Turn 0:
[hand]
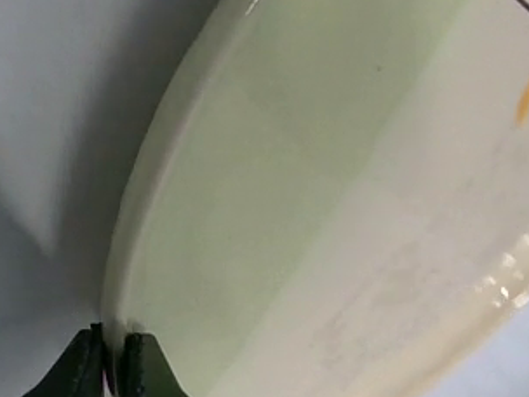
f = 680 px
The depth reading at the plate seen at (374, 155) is 18 centimeters.
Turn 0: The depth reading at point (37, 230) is 14 centimeters.
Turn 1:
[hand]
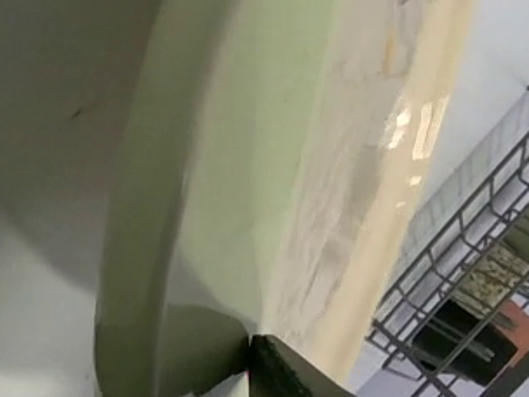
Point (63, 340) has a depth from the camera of 21 centimeters.
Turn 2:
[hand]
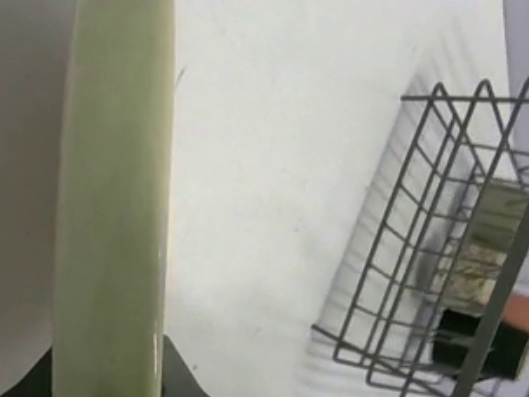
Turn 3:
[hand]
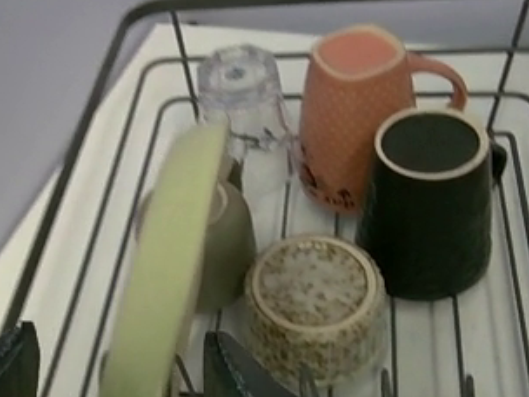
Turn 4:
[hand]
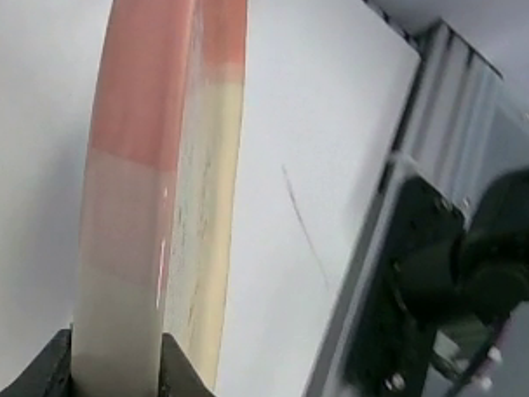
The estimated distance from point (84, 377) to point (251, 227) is 39 centimeters.
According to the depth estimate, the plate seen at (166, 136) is 11 centimeters from the camera.
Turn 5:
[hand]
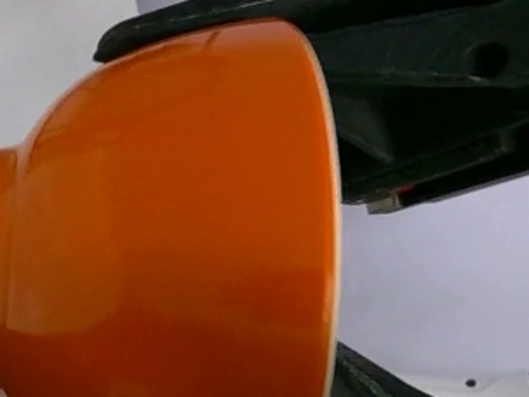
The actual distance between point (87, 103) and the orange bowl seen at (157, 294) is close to 4 centimeters.
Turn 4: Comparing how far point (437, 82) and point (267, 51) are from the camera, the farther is point (437, 82).
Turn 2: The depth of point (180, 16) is 28 centimeters.
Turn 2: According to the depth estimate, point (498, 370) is 68 centimeters from the camera.
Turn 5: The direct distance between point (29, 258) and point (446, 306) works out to 75 centimeters.
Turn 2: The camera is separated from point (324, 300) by 50 centimeters.
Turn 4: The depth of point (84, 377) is 11 centimeters.
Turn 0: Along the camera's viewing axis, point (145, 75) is 13 centimeters out.
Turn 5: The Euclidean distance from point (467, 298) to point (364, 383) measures 72 centimeters.
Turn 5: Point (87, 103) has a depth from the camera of 12 centimeters.
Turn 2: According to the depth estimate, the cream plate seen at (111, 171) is 9 centimeters from the camera.
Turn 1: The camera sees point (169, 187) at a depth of 10 centimeters.
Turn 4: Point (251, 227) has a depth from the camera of 50 centimeters.
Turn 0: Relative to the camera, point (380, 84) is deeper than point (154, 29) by 4 centimeters.
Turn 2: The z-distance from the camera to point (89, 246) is 9 centimeters.
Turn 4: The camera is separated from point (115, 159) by 11 centimeters.
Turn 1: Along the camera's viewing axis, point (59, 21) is 13 centimeters out.
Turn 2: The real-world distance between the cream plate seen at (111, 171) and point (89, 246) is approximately 1 centimeter.
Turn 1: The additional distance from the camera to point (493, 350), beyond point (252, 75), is 56 centimeters.
